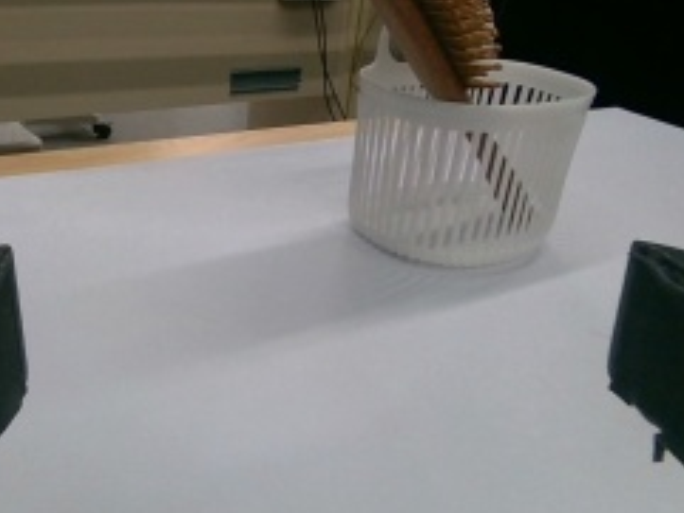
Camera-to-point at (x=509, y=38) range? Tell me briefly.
The scene depth at the point at (x=509, y=38) is 4.9 ft.
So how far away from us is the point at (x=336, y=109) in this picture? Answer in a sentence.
Looking through the camera, the point at (x=336, y=109) is about 5.8 ft away.
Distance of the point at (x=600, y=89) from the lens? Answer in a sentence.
Judging by eye, the point at (x=600, y=89) is 5.2 ft from the camera.
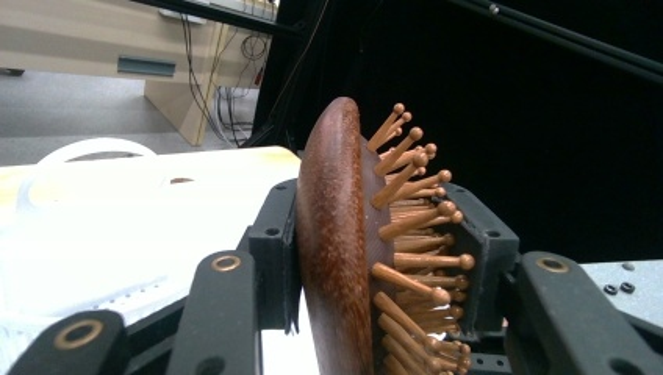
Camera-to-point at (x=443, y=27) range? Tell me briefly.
The scene depth at the point at (x=443, y=27) is 3.8 ft.
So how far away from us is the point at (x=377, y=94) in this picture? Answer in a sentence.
Looking through the camera, the point at (x=377, y=94) is about 4.6 ft away.
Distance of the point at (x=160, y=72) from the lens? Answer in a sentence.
Judging by eye, the point at (x=160, y=72) is 4.5 ft from the camera.
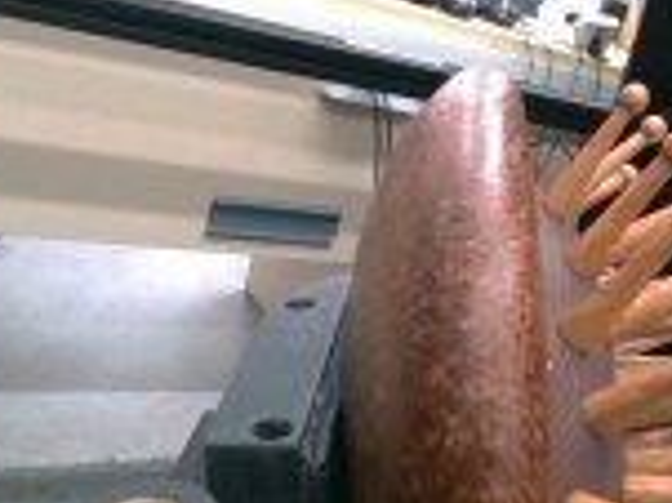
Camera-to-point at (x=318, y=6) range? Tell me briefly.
The scene depth at the point at (x=318, y=6) is 4.3 ft.
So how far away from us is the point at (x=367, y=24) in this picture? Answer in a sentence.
Looking through the camera, the point at (x=367, y=24) is about 4.5 ft away.
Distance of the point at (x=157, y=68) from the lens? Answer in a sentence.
Judging by eye, the point at (x=157, y=68) is 4.3 ft from the camera.
